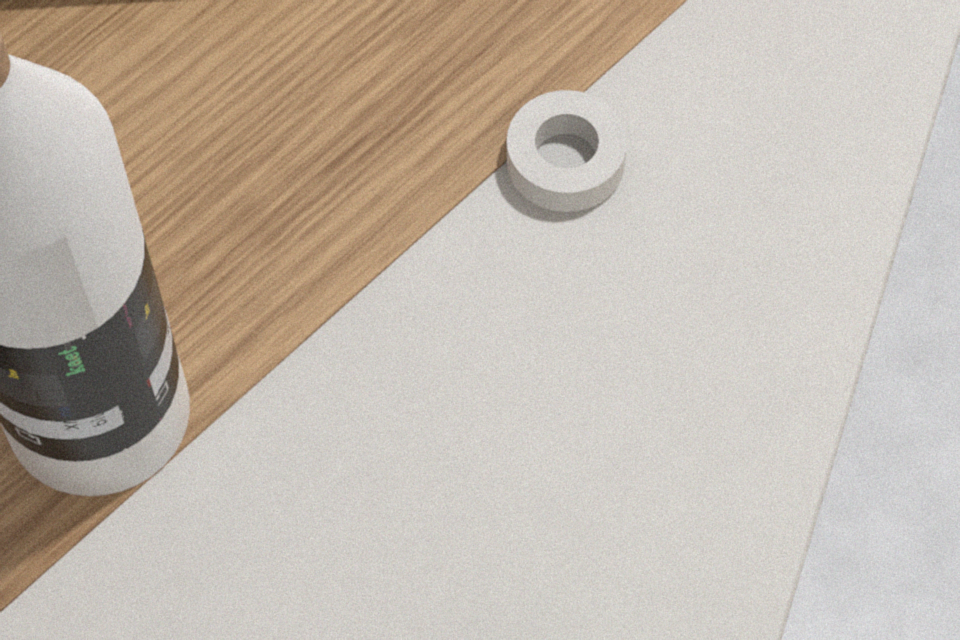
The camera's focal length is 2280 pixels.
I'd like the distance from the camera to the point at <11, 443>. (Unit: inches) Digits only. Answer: 41.9
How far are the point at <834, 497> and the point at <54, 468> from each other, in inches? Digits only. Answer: 39.9
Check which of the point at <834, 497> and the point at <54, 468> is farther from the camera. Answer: point at <834, 497>
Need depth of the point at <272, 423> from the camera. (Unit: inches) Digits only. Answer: 43.1
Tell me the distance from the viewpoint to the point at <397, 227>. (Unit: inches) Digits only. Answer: 44.9
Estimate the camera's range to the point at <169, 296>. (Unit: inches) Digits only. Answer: 44.2
